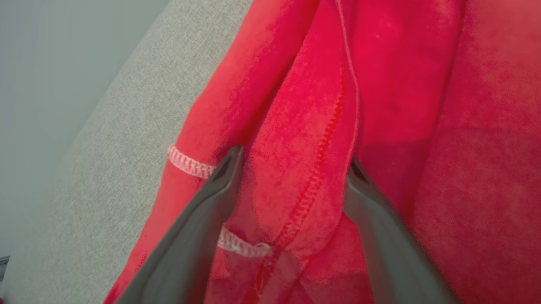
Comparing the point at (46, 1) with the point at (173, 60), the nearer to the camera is the point at (173, 60).
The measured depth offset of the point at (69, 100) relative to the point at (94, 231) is 0.245 metres.
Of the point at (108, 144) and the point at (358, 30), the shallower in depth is the point at (358, 30).
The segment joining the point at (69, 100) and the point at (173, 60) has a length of 0.405 metres.
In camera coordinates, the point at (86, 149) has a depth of 0.221 metres.
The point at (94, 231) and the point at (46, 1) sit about 0.392 metres from each other.
